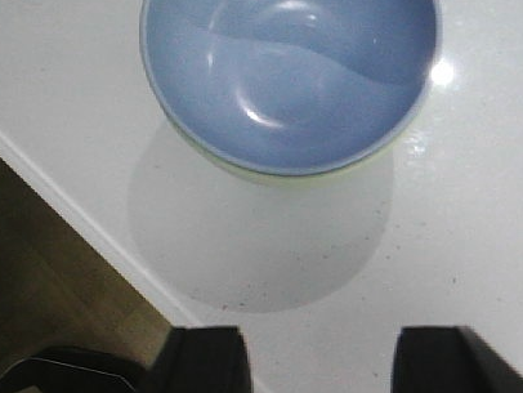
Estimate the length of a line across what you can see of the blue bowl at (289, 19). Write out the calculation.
Physical size ≈ 13.2 cm
Edges: (142, 42), (436, 42)
Size in the image = 436 − 142 = 294 px
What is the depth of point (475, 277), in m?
0.322
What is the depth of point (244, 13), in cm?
33.5
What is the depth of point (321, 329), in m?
0.313
